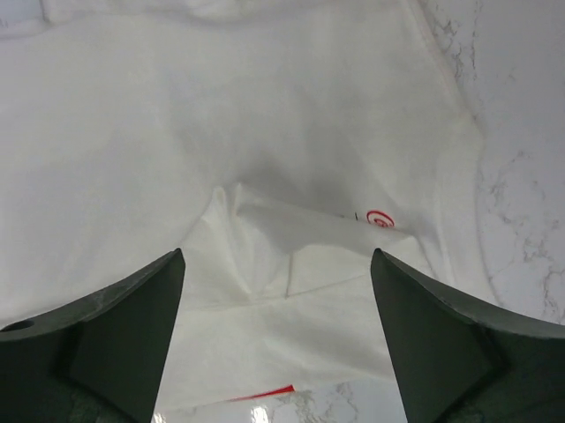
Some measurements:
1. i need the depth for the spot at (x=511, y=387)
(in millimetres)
Around 60 mm.
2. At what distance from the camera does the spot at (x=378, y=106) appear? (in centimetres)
Its depth is about 25.5 cm.
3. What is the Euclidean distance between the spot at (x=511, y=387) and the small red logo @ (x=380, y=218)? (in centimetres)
Best guess: 21.2 cm.
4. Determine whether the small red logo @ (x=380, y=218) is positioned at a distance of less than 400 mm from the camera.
Yes
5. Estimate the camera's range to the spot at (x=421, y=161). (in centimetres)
I'd estimate 25.7 cm.
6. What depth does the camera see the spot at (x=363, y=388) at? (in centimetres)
Its depth is about 29.5 cm.
